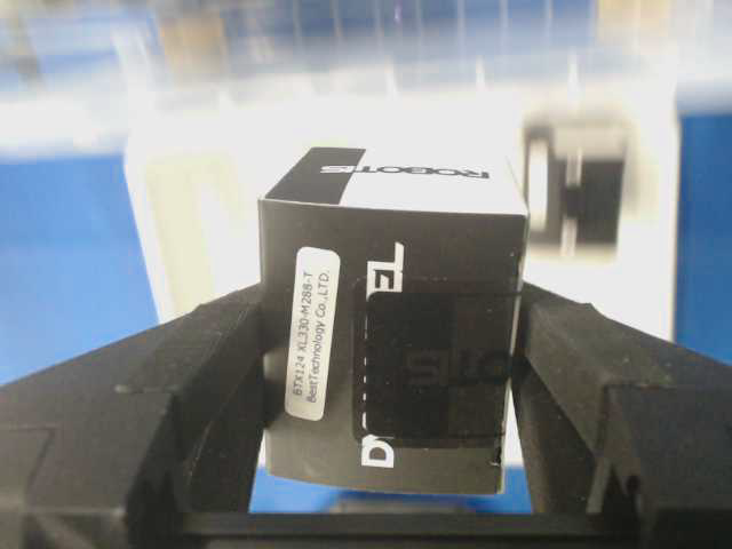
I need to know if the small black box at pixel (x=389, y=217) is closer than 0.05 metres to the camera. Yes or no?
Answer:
no
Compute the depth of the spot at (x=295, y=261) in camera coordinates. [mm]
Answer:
130 millimetres
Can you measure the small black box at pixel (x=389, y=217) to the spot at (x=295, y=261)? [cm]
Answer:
1.9 centimetres
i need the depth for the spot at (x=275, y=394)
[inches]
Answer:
5.5 inches
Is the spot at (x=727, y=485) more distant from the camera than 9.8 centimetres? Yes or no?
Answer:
no
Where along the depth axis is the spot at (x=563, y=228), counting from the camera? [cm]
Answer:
38.0 centimetres
